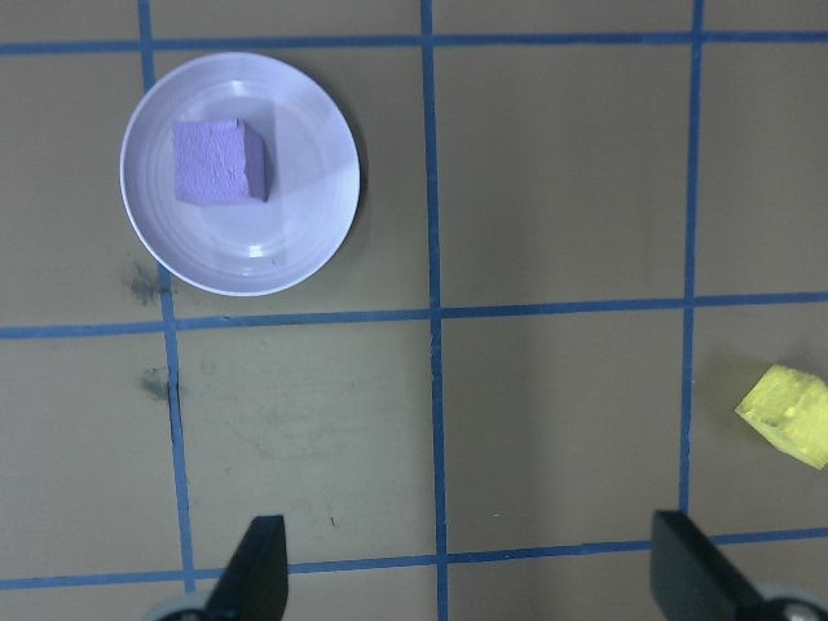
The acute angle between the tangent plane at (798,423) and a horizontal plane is 6 degrees.
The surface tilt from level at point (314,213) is 10 degrees.
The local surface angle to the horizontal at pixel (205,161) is 1 degree.
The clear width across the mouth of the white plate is 19.0 centimetres.
